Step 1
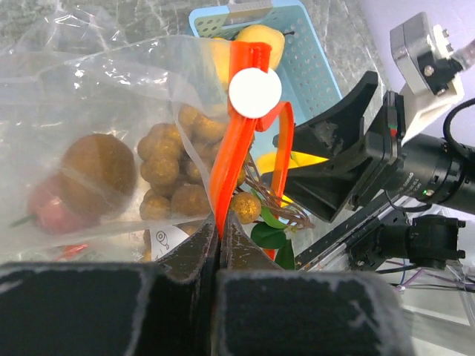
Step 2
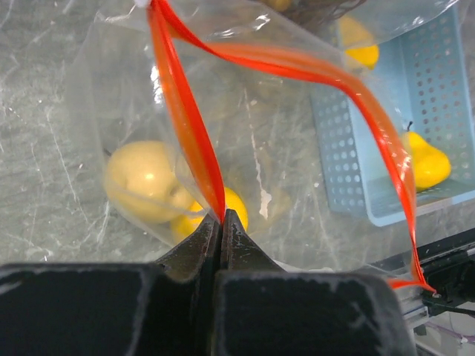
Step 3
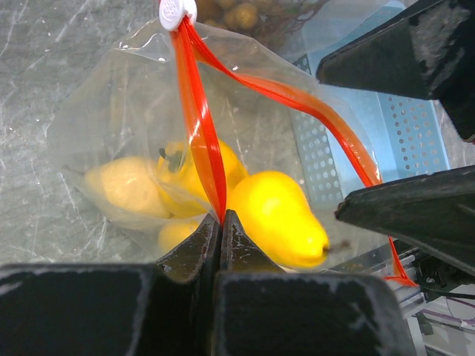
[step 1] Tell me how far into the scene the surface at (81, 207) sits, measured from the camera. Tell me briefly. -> Roughly 29.1 centimeters.
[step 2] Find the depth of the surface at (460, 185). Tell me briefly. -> It's roughly 41.0 centimeters from the lens.
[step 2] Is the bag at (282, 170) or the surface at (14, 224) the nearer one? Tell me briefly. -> The surface at (14, 224) is nearer the lens.
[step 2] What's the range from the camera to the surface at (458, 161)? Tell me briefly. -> 41.2 centimeters, roughly.
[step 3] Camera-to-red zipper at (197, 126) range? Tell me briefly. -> Its depth is about 12.2 centimeters.
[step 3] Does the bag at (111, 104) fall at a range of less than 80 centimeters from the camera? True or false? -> True
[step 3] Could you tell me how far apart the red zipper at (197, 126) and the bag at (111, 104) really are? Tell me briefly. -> Estimated: 27.1 centimeters.
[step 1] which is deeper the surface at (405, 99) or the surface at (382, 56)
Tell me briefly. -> The surface at (382, 56) is farther.
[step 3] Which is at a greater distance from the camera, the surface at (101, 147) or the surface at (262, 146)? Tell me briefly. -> The surface at (262, 146), by depth.
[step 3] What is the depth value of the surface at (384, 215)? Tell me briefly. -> It's about 9.8 centimeters away.
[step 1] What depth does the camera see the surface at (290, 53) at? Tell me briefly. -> Depth: 49.5 centimeters.
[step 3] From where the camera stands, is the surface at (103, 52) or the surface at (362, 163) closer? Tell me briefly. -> The surface at (362, 163) is closer.
